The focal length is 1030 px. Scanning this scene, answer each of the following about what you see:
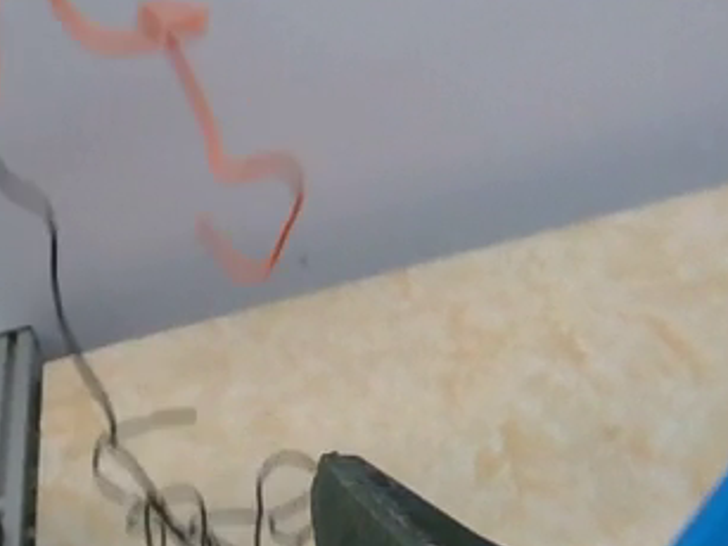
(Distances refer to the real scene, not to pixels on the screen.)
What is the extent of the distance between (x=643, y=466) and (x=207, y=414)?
247 mm

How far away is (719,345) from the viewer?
2.047 ft

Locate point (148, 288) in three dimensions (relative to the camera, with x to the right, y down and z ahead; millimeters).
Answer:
(-162, 11, 758)

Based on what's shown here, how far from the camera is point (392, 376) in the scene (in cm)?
63.9

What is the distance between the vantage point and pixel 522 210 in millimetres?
800

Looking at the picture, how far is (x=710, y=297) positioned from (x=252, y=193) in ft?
0.978

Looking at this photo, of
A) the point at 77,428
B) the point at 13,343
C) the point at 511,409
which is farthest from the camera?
the point at 13,343

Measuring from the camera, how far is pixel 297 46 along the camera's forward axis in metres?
0.704

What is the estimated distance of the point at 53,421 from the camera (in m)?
0.650

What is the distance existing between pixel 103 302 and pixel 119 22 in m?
0.210

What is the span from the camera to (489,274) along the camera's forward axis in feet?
2.374

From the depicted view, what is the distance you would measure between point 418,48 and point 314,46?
2.78 inches

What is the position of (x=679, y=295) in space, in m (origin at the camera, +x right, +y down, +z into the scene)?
(0.181, 0.015, 0.670)

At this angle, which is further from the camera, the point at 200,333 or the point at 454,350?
the point at 200,333

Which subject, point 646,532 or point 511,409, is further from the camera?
point 511,409

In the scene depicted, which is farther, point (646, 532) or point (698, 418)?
point (698, 418)

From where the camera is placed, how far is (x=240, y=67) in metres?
0.700

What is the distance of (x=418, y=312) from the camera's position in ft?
2.282

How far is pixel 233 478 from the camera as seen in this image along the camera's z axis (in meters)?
0.578

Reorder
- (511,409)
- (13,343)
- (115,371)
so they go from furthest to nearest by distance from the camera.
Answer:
(13,343) → (115,371) → (511,409)

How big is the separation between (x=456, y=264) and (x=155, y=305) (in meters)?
0.220

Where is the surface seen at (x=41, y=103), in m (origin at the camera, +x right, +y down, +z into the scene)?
(-0.218, -0.117, 0.677)

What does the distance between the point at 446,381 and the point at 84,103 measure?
0.990 feet
